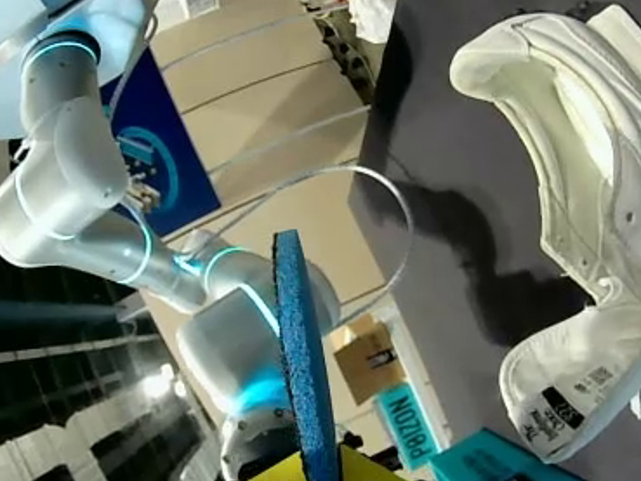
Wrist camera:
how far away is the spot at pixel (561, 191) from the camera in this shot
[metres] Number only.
0.173
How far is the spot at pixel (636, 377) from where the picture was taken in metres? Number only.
0.097
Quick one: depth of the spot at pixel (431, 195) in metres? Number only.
0.533
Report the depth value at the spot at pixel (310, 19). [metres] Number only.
2.498
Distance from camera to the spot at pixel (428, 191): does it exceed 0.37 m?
Yes.
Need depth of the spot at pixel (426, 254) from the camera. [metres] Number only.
0.642
